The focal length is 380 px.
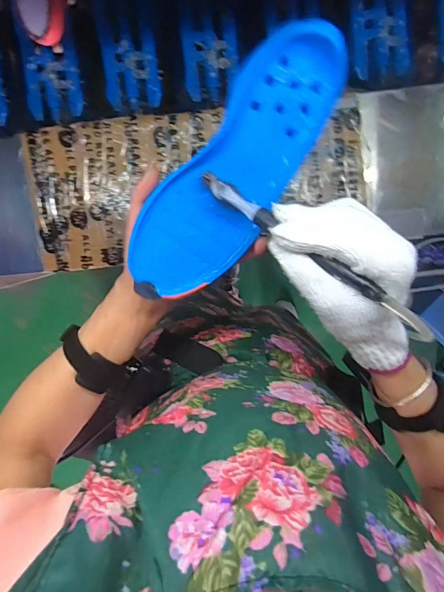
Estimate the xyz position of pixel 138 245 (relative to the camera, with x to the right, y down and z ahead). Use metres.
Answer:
(-0.072, -0.044, 0.324)

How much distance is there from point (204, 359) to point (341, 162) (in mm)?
407

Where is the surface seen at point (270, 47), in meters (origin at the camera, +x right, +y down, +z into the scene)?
(0.036, -0.187, 0.276)

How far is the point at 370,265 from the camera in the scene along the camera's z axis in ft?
0.848

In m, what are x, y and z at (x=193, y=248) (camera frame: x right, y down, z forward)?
(-0.025, -0.043, 0.336)

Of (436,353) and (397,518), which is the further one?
(436,353)

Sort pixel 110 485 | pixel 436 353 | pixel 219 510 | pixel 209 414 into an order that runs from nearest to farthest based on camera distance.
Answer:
pixel 219 510
pixel 110 485
pixel 209 414
pixel 436 353

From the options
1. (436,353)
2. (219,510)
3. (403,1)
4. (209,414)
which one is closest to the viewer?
(219,510)

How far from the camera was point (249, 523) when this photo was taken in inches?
7.31

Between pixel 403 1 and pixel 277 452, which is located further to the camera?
pixel 403 1

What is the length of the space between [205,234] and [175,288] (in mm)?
56

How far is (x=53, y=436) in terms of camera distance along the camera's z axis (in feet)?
1.227

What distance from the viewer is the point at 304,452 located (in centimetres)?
22.0

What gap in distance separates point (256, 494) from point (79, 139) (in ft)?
2.029

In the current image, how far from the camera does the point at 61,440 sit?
0.384 meters

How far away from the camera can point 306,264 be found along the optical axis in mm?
274

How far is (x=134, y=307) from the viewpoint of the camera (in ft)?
1.213

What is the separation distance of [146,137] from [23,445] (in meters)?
0.485

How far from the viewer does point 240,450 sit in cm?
22.8

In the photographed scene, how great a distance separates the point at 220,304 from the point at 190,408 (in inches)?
18.57

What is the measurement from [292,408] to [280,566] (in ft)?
0.363

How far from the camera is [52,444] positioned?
1.233ft

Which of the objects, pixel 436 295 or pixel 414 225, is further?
pixel 436 295
